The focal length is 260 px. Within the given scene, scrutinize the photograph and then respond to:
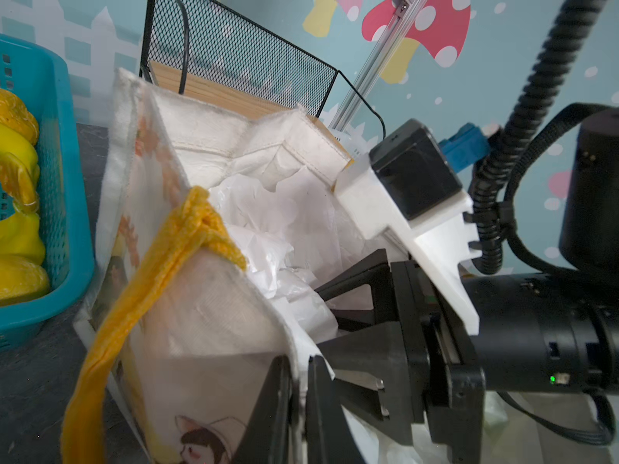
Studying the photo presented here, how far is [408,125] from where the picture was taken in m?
0.12

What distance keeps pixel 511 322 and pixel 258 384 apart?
12.2 cm

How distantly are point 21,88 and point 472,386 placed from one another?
51.7 centimetres

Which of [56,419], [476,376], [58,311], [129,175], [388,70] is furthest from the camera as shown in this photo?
[388,70]

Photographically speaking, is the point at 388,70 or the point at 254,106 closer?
the point at 254,106

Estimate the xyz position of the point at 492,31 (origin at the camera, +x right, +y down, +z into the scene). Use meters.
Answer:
(0.367, -0.379, 0.530)

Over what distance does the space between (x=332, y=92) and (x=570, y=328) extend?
0.70m

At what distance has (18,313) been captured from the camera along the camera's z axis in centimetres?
15.1

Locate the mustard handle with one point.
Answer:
[162, 257]

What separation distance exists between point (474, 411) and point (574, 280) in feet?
0.27

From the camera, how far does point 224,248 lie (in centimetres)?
9.3

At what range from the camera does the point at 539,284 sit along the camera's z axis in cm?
14.1

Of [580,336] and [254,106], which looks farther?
[254,106]

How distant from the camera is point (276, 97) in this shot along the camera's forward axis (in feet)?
1.37

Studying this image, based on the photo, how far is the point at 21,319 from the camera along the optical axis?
15.1 centimetres

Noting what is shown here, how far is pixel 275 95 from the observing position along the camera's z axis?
41.5 centimetres

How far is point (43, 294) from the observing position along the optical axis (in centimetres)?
19.5

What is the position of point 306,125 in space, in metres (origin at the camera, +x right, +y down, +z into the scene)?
(-0.003, -0.085, 0.220)
